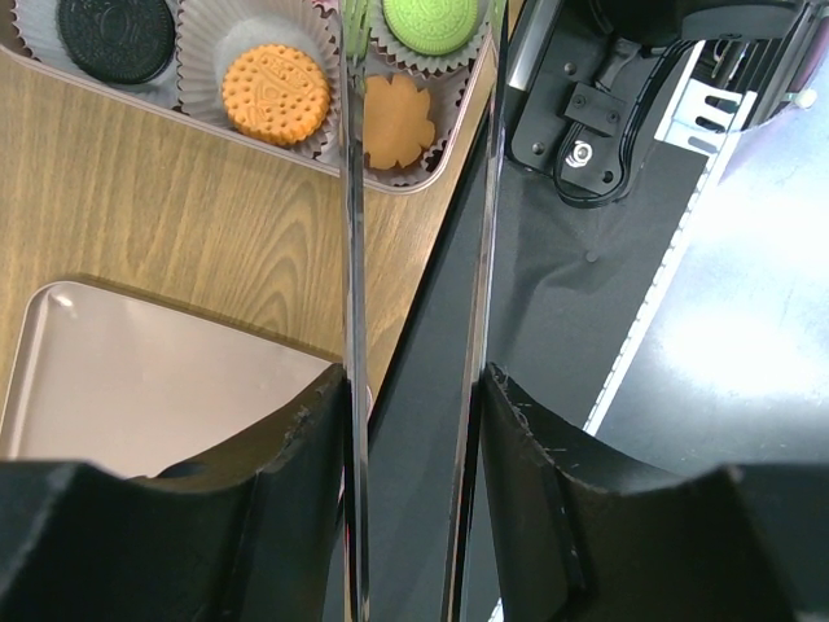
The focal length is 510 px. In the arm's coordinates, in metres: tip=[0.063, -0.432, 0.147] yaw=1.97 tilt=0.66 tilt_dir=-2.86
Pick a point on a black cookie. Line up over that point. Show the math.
Black cookie: at (119, 39)
Where the gripper would land: (394, 291)
Gap right in the picture ≈ -0.122 m
Gap up in the picture ≈ 0.121 m
Picture right, in the arm's axes = (cos(yaw), sin(yaw)) = (cos(1.97), sin(1.97)) = (-0.389, 0.921)
Picture up, in the arm's axes = (-sin(yaw), cos(yaw)) = (-0.921, -0.389)
Move = gap right × picture right + gap up × picture up = -0.122 × (-0.389, 0.921) + 0.121 × (-0.921, -0.389) = (-0.064, -0.159) m
Goal = tip + move = (0.063, -0.432) + (-0.064, -0.159) = (-0.001, -0.591) m
Distance to move = √((-0.064)² + (-0.159)²) = 0.171 m
Lined up already (within 0.02 m)? 0.171 ≥ 0.02, so no
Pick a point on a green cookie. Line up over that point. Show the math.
Green cookie: at (433, 26)
Where the gripper would land: (394, 291)
Gap right in the picture ≈ 0.019 m
Gap up in the picture ≈ 0.128 m
Picture right, in the arm's axes = (cos(yaw), sin(yaw)) = (cos(1.97), sin(1.97)) = (-0.389, 0.921)
Picture up, in the arm's axes = (-sin(yaw), cos(yaw)) = (-0.921, -0.389)
Move = gap right × picture right + gap up × picture up = 0.019 × (-0.389, 0.921) + 0.128 × (-0.921, -0.389) = (-0.125, -0.032) m
Goal = tip + move = (0.063, -0.432) + (-0.125, -0.032) = (-0.062, -0.464) m
Distance to move = √((-0.125)² + (-0.032)²) = 0.129 m
Lined up already (within 0.02 m)? 0.129 ≥ 0.02, so no
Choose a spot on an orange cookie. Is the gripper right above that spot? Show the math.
Orange cookie: at (275, 90)
Where the gripper would land: (394, 291)
Gap right in the picture ≈ -0.053 m
Gap up in the picture ≈ 0.100 m
Picture right, in the arm's axes = (cos(yaw), sin(yaw)) = (cos(1.97), sin(1.97)) = (-0.389, 0.921)
Picture up, in the arm's axes = (-sin(yaw), cos(yaw)) = (-0.921, -0.389)
Move = gap right × picture right + gap up × picture up = -0.053 × (-0.389, 0.921) + 0.100 × (-0.921, -0.389) = (-0.071, -0.088) m
Goal = tip + move = (0.063, -0.432) + (-0.071, -0.088) = (-0.008, -0.520) m
Distance to move = √((-0.071)² + (-0.088)²) = 0.113 m
Lined up (within 0.02 m)? 0.113 ≥ 0.02, so no
